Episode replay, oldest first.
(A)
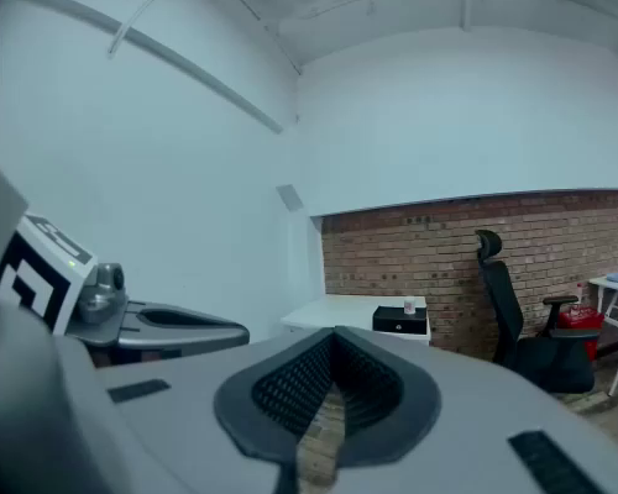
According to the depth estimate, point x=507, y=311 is 2 feet from the camera.
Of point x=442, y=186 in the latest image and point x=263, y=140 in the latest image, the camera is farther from point x=263, y=140 in the latest image.
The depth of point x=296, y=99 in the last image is 5 feet.
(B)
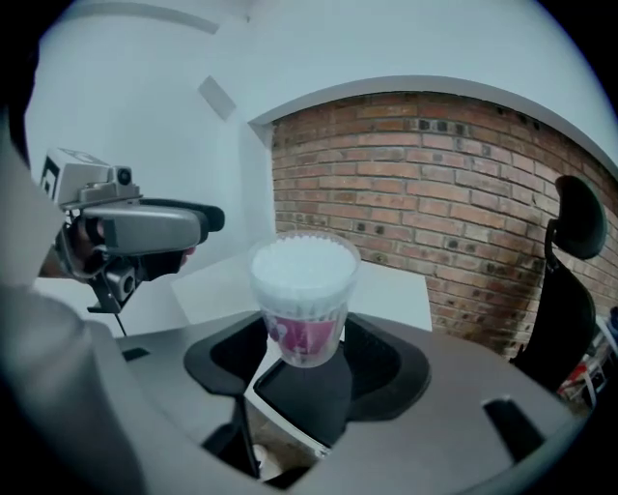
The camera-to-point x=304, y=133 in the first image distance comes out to 5 feet.
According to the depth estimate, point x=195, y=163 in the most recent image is 2 feet from the camera.
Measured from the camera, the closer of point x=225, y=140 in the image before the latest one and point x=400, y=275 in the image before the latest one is point x=225, y=140 in the image before the latest one.
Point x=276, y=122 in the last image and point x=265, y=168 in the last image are 1 foot apart.
